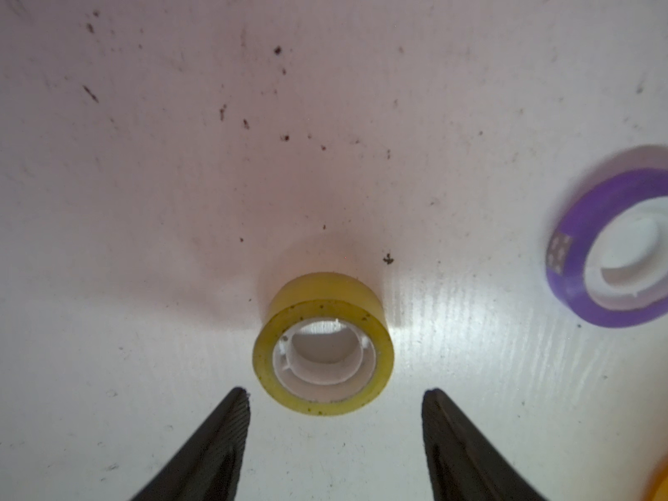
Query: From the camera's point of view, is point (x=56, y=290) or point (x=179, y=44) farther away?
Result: point (x=56, y=290)
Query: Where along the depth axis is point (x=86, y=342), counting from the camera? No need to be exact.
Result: roughly 11 cm
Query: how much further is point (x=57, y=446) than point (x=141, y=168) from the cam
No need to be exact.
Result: roughly 4 cm
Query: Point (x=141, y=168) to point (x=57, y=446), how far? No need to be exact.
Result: roughly 14 cm
